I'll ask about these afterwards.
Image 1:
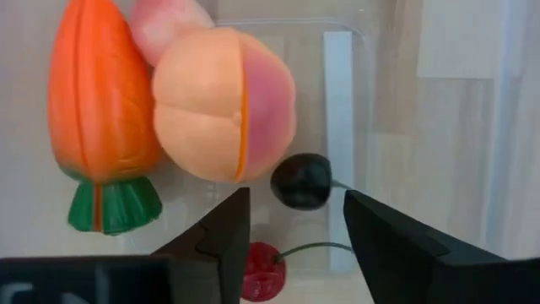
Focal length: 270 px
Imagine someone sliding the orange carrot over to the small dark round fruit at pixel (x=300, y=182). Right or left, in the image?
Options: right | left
right
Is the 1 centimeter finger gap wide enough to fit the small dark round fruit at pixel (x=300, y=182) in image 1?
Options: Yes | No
No
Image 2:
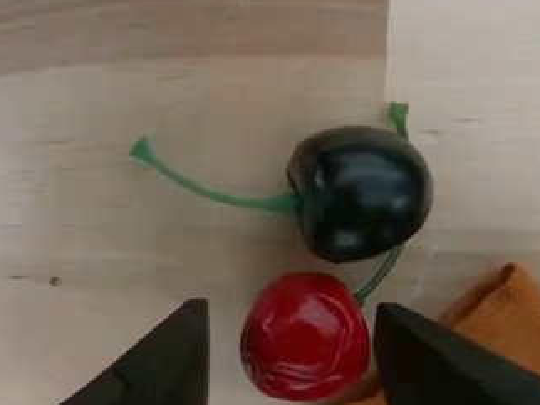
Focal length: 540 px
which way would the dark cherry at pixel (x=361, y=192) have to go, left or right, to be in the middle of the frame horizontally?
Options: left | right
left
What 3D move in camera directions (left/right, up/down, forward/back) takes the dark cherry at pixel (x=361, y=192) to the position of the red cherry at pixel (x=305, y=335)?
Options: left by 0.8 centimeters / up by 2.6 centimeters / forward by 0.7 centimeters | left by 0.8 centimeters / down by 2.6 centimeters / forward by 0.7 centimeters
left by 0.8 centimeters / down by 2.6 centimeters / forward by 0.7 centimeters
